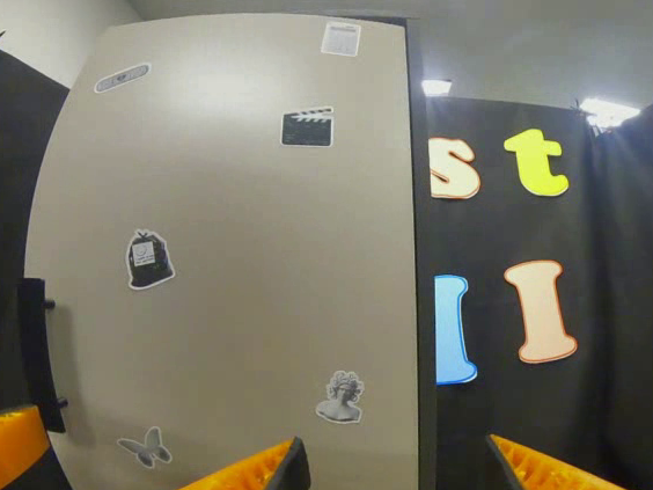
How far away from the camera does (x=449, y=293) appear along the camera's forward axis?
2.808 feet

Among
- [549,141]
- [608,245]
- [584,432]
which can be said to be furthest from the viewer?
[549,141]

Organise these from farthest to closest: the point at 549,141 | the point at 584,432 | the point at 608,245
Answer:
the point at 549,141
the point at 608,245
the point at 584,432

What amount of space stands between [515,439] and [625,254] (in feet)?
2.146

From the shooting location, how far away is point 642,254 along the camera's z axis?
2.398 ft

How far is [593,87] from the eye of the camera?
96.5 centimetres

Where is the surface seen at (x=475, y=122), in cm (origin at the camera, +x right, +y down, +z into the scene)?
(46.8, -47.1, 109.4)

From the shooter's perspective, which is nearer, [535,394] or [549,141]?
[535,394]

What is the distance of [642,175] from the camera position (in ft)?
2.524

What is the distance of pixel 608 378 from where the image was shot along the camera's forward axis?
28.50 inches

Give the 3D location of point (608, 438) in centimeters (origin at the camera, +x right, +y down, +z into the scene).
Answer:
(73.4, 58.4, 64.9)

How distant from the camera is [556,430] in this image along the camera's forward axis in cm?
69.2

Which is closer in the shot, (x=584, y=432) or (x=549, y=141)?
(x=584, y=432)

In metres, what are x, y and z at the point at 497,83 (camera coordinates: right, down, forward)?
(0.581, -0.683, 1.129)

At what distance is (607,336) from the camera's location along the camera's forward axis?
2.508 feet

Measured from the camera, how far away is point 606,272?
0.833 metres

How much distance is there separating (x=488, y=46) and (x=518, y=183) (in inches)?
21.10

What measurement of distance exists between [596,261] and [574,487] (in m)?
1.039

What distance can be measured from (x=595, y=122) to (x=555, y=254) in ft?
2.293

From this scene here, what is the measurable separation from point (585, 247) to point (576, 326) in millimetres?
269

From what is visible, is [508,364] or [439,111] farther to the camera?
[439,111]

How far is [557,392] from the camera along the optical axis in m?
0.727

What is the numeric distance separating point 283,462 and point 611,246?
1105 mm
